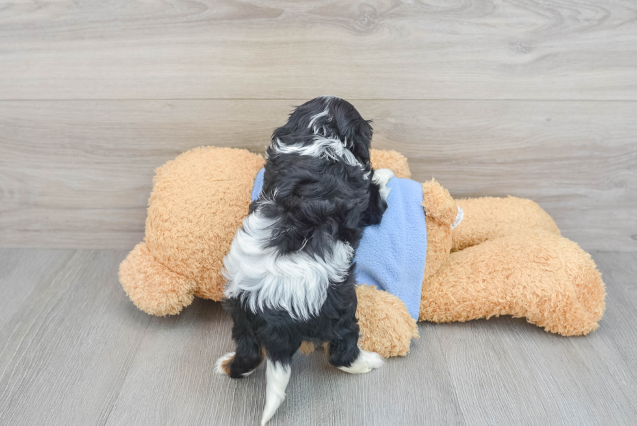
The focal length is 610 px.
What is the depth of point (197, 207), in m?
0.603
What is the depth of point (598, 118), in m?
0.676
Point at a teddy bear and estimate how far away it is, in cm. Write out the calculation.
Position in the image: (421, 260)
Edges: (148, 224), (603, 283)
Apparent size = √((603 − 148)² + (283 − 224)²) = 459 px
True size ≈ 45.0 cm
Depth = focal length × true size ÷ apparent size = 610 × 45.0 ÷ 459 = 59.8 cm
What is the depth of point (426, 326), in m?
0.612
